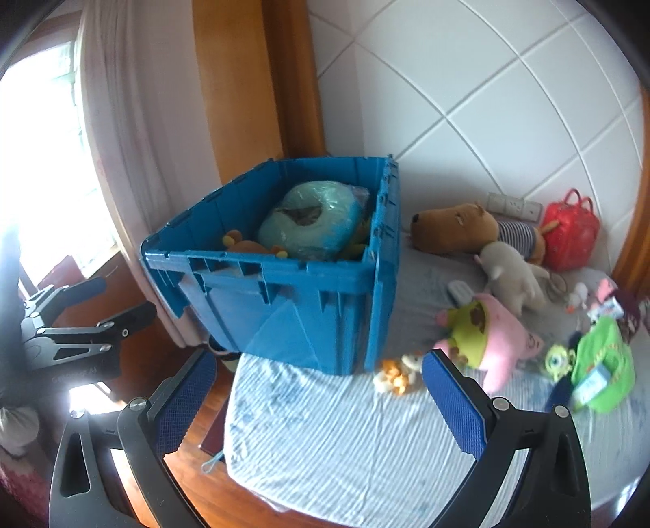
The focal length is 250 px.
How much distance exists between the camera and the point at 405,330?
54.1 cm

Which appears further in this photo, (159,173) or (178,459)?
(159,173)

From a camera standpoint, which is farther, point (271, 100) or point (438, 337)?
point (271, 100)

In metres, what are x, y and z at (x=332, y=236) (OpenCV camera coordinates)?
(0.027, -0.089, 0.556)

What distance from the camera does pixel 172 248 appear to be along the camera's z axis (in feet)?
1.38

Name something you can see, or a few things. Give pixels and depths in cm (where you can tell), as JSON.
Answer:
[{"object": "brown plush", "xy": [455, 228], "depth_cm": 65.8}, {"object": "pink plush", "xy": [496, 337], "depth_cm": 36.6}, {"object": "blue crate", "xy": [284, 309], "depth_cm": 35.4}, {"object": "one-eyed green monster", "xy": [559, 362]}, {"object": "small orange-and-white plush", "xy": [396, 374], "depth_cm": 42.9}, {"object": "grey plush", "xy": [512, 276], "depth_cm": 50.4}]

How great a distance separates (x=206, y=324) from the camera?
0.49m

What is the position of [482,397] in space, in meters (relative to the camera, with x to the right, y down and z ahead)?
(0.058, 0.043, 0.069)

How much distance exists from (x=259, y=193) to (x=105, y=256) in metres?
1.07

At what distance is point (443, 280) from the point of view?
0.65 meters

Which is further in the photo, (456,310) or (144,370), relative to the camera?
(144,370)

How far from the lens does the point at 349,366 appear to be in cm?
43.7

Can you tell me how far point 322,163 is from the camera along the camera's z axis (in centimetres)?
73.4

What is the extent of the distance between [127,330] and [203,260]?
0.693ft

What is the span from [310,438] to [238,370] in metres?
0.22

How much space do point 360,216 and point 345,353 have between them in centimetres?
34.7

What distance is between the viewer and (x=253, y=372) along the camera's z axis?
0.49 m

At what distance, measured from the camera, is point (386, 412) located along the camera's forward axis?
0.40 m
